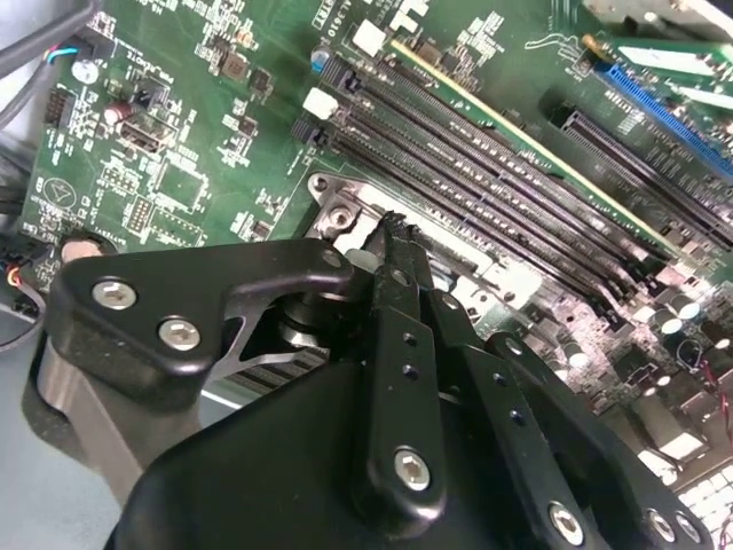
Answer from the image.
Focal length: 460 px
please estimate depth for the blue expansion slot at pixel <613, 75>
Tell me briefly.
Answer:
Looking through the camera, the blue expansion slot at pixel <613, 75> is about 141 mm away.
